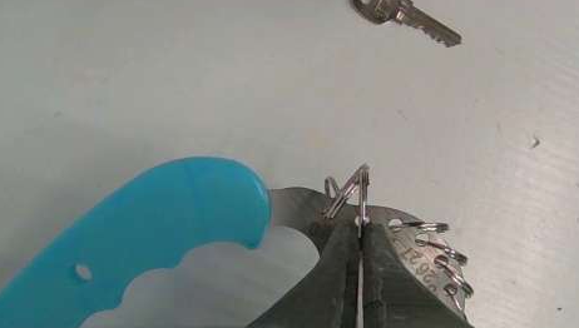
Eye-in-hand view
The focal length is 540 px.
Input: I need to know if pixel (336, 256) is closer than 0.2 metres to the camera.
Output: yes
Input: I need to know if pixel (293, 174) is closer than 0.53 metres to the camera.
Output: yes
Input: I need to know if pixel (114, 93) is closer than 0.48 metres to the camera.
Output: yes
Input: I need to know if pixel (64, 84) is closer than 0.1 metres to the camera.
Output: no
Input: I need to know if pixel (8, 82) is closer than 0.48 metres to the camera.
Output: yes
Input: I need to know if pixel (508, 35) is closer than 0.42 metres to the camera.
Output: yes
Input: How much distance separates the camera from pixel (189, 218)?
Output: ~0.159 metres
